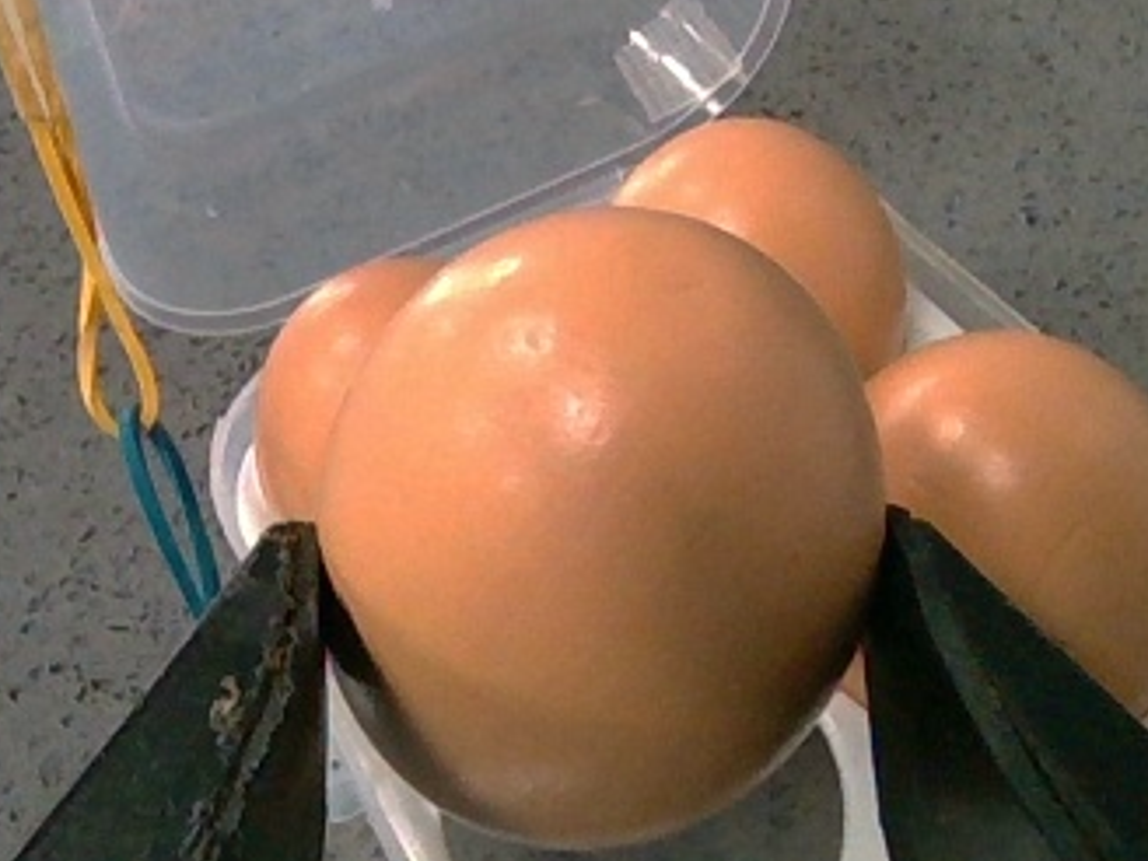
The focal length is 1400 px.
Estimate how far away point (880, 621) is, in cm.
9.1
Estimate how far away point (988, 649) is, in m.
0.083
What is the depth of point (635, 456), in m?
0.089
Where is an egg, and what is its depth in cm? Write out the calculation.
Location: (603, 512)
Edges: (551, 218), (657, 835)
Apparent size = sqrt((657 - 551)^2 + (835 - 218)^2) = 626 px
Real size ≈ 4.3 cm
Depth = focal length * real size / apparent size = 1400 * 4.3 / 626 = 9.6 cm
